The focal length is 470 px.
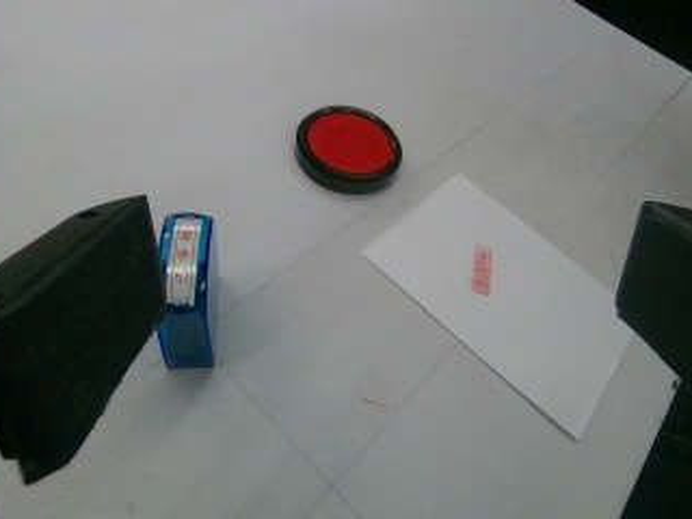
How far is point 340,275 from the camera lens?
25.7cm

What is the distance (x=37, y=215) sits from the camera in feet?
0.788

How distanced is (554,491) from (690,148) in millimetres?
349

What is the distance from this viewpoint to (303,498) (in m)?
0.194

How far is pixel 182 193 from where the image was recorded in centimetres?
26.6

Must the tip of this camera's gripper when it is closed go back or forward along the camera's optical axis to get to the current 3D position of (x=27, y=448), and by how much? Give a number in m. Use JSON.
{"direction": "back", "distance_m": 0.046}

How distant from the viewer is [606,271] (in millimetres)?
301

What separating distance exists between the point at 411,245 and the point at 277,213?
3.18 inches

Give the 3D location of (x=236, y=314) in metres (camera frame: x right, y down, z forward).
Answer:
(-0.053, 0.027, 0.233)

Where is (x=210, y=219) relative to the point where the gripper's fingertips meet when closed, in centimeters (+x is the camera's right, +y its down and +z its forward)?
(-6.3, -1.2, 8.7)

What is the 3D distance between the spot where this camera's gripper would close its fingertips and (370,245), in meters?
0.165

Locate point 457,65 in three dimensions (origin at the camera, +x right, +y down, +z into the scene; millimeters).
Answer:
(95, -165, 397)

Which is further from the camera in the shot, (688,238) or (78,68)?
(78,68)

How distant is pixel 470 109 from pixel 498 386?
22.4 centimetres

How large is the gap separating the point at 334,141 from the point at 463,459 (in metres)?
0.196

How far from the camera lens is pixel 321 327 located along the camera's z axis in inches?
9.36

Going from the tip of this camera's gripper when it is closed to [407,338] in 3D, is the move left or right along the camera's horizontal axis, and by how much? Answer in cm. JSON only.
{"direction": "right", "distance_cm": 2.5}

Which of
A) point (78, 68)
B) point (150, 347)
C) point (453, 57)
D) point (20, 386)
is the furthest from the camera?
point (453, 57)

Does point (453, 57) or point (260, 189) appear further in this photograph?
point (453, 57)

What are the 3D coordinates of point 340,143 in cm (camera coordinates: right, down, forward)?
(-0.3, -7.3, 29.8)

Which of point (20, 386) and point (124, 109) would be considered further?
point (124, 109)

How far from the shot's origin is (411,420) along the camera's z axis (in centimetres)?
22.1

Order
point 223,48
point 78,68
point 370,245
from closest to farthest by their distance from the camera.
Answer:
1. point 370,245
2. point 78,68
3. point 223,48

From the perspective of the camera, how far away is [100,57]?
313 millimetres

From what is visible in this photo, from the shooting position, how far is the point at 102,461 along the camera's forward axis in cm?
18.7

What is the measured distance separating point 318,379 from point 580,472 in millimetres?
135

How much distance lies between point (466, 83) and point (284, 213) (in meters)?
0.212
